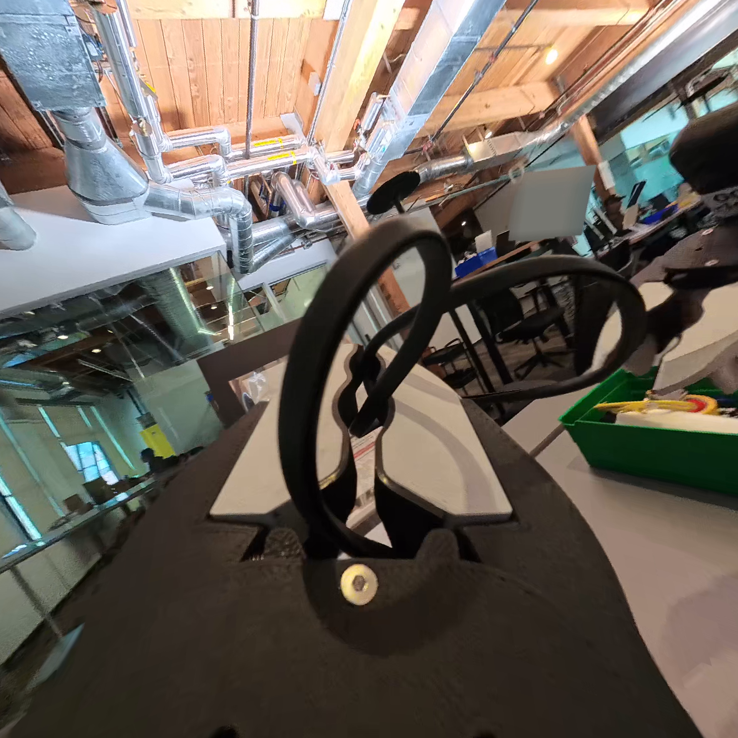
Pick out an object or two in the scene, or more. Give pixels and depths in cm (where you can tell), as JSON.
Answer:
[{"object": "green bin", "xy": [655, 451], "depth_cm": 43.9}, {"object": "looped black cable", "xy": [361, 315]}]

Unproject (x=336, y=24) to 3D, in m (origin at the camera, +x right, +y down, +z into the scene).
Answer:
(-0.236, -2.470, 2.222)

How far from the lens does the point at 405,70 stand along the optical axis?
240.2cm

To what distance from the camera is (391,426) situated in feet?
0.282

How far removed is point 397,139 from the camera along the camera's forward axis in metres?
2.866

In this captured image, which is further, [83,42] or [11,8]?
[83,42]

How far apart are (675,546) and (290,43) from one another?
11.868 feet

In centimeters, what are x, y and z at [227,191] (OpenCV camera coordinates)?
(-117.0, -146.8, 255.7)

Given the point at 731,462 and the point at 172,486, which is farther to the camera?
the point at 731,462

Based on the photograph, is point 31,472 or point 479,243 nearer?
point 479,243

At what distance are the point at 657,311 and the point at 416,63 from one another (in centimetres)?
305.4

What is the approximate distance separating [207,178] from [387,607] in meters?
3.420

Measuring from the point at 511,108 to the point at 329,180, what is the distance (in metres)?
3.561

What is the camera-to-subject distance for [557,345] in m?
3.505

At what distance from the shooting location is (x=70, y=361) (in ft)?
15.888

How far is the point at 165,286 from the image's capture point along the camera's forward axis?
3745 mm

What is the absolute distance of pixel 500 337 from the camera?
3044mm

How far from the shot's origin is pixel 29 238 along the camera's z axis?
2131 mm
